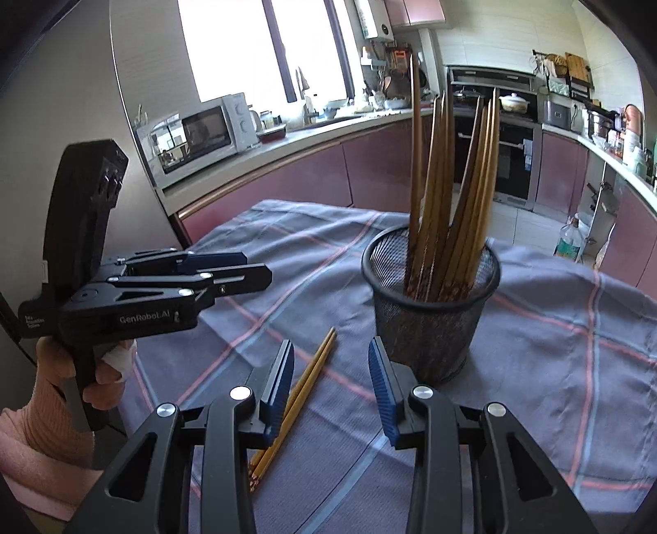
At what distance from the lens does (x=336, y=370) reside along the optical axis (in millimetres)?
208

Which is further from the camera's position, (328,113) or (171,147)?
(328,113)

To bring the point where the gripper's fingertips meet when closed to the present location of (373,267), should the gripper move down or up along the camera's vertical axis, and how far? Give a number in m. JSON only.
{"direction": "up", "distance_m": 0.047}

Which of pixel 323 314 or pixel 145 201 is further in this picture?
pixel 145 201

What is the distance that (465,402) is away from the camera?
6.25 inches

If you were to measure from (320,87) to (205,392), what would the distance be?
2.181m

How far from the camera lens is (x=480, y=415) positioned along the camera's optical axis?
2.61 inches

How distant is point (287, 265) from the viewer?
0.332 meters

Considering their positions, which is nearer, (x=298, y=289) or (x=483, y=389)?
(x=483, y=389)

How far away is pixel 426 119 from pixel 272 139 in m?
1.339

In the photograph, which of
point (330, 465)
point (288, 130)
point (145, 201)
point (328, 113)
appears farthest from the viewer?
point (328, 113)

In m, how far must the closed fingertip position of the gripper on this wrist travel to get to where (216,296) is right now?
0.075

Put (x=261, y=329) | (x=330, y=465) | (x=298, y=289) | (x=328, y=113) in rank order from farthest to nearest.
(x=328, y=113)
(x=298, y=289)
(x=261, y=329)
(x=330, y=465)

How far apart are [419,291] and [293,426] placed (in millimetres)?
143

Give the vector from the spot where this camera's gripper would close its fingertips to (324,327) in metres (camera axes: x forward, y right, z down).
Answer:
(0.118, -0.007, 0.006)

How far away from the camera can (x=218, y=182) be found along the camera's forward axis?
2.068ft

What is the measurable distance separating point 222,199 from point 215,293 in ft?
2.052

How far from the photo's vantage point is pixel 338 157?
3.184ft

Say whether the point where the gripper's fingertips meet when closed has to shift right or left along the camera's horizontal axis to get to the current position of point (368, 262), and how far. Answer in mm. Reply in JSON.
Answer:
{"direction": "right", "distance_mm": 22}

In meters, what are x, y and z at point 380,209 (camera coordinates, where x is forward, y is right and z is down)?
(1.374, 0.285, -0.429)

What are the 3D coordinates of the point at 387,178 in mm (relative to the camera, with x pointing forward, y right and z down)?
(1337, 329, -613)

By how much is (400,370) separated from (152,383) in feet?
0.912

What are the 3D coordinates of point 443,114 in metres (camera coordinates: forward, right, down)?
(0.143, 0.085, -0.127)

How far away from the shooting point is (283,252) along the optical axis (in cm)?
36.0

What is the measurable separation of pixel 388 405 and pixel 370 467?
107 mm

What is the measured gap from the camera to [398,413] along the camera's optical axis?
0.072m

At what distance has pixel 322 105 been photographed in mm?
1397
